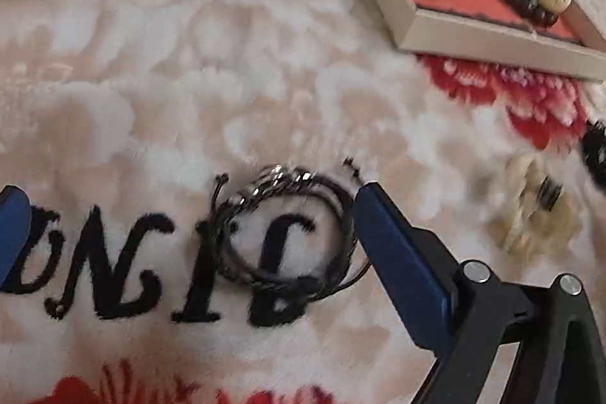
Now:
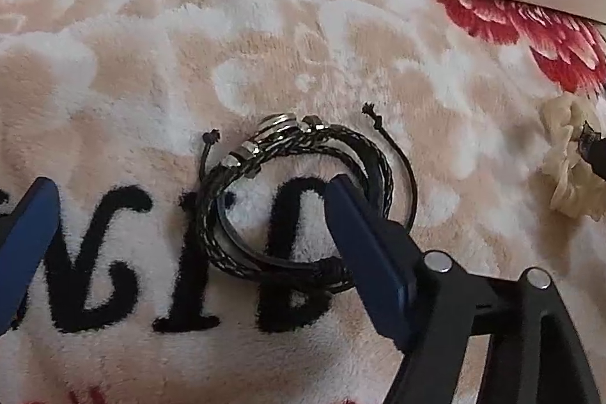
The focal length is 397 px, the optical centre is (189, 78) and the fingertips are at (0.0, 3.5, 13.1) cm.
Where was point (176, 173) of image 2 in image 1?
[193, 205]
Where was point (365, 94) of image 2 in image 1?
[347, 150]
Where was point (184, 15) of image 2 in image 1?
[204, 77]
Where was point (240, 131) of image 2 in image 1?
[245, 175]
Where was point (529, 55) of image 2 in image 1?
[504, 114]
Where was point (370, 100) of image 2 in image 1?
[351, 155]
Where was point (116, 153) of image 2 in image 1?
[147, 187]
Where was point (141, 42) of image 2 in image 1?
[169, 98]
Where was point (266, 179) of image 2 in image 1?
[262, 214]
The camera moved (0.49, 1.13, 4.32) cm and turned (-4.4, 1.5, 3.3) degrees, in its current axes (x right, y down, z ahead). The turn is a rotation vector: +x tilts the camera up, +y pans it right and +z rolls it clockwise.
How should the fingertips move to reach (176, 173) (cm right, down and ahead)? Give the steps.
In image 1: (193, 205)
Lens distortion: too large to triangulate
Depth by eye ≈ 13.6 cm
Right of the camera = (x - centre x) · depth / focal length = (176 - 189) · 13.6 / 397 = -0.4 cm
Down from the camera = (y - centre y) · depth / focal length = (173 - 78) · 13.6 / 397 = 3.3 cm
Offset = (right, down, depth) - fingertips = (-0.4, 3.3, 13.6) - (0.0, 3.5, 13.1) = (-0.4, -0.2, 0.5) cm
Is that point where the fingertips would close? maybe
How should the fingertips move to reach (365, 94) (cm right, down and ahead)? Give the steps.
In image 1: (347, 150)
Lens distortion: noticeable, but triangulation still works here
With the camera's turn undone = (347, 150) rotated by (4.4, -1.5, -3.3) degrees = (337, 110)
Disparity in x = 337 - 365 = -28 px
Pixels from centre = 337 - 189 = 148 px
Depth = (focal length · move right - pixels from centre · move ahead) / disparity = (397 · 0.49 - 148 · 4.32) / (-28) = (194.53 - 639.36) / (-28) = -444.83 / (-28) = 15.9 cm
Right of the camera ≈ 7.6 cm
Down from the camera ≈ 0.7 cm
Offset = (right, down, depth) - fingertips = (7.6, 0.7, 15.9) - (0.0, 3.5, 13.1) = (7.6, -2.8, 2.8) cm
Is that point where the fingertips would close? no
